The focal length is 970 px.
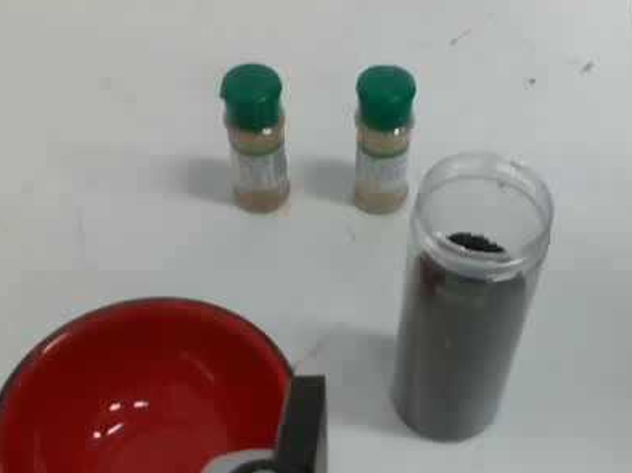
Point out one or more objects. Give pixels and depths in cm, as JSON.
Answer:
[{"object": "bowl", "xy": [132, 412], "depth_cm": 54.8}, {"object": "jar", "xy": [470, 296], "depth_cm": 43.0}]

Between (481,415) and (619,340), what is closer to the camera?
(481,415)

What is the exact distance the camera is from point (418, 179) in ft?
2.19

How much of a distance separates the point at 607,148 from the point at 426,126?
129 mm

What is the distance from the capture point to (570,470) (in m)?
0.54

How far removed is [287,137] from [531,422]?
269mm

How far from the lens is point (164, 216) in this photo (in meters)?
0.65

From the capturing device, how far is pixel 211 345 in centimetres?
53.9

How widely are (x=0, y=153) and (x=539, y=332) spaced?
38.1cm

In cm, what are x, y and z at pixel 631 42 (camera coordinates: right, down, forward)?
(24.4, -15.0, 75.3)

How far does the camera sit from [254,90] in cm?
58.0

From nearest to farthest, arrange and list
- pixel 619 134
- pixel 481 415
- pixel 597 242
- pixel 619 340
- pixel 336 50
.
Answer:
pixel 481 415 < pixel 619 340 < pixel 597 242 < pixel 619 134 < pixel 336 50

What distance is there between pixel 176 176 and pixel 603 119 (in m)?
0.31

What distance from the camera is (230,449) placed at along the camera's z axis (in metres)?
0.54

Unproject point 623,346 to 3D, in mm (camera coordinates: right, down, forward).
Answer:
(188, 67, 585)

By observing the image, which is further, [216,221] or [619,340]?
[216,221]

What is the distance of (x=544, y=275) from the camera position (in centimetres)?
61.9

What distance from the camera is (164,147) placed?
69.0 centimetres
